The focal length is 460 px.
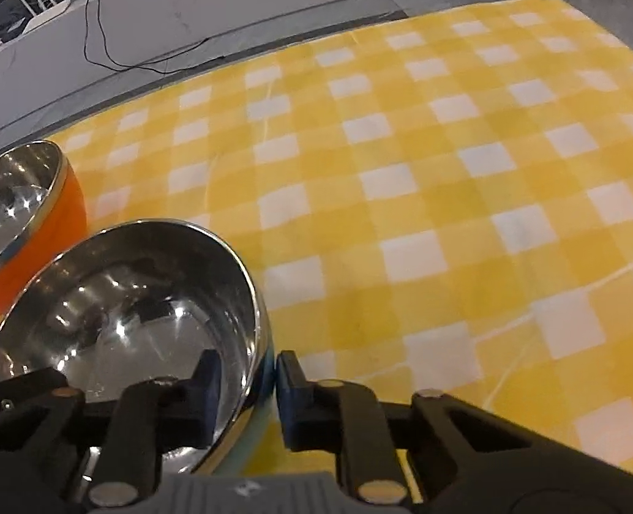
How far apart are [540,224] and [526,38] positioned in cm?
20.5

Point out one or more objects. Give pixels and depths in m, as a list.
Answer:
- yellow checked tablecloth (439, 208): 0.240 m

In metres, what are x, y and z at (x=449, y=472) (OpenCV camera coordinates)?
(0.022, 0.034, 0.065)

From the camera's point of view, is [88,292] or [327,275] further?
[327,275]

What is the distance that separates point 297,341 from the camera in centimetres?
21.1

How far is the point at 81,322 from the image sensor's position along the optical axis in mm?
168

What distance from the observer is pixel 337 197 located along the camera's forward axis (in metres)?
0.260

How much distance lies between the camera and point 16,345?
14.8cm

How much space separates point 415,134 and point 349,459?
245 millimetres

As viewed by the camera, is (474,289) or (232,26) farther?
(232,26)

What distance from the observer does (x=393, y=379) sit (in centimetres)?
19.0

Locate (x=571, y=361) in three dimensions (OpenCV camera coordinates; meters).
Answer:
(0.113, 0.045, 0.175)

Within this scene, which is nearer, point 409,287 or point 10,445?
point 10,445

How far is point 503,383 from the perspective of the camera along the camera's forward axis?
177mm

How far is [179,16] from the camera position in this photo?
1.301 meters

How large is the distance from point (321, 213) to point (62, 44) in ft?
4.919

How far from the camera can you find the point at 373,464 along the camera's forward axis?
0.211 ft

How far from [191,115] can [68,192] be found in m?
0.150
